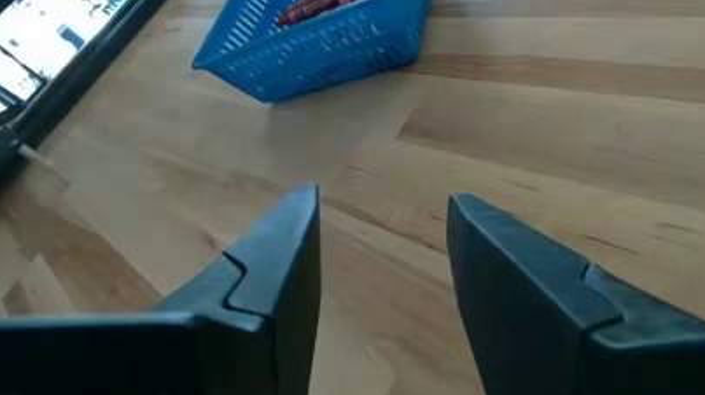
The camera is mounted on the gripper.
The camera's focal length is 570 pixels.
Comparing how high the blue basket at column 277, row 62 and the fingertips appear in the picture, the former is higher.
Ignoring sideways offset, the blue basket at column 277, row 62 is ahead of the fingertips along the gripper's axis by 24.3 centimeters.
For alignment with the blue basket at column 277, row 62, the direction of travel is left.
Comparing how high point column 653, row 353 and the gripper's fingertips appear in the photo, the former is lower.
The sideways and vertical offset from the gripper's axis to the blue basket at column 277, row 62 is 5.2 centimeters to the left and 3.6 centimeters down.
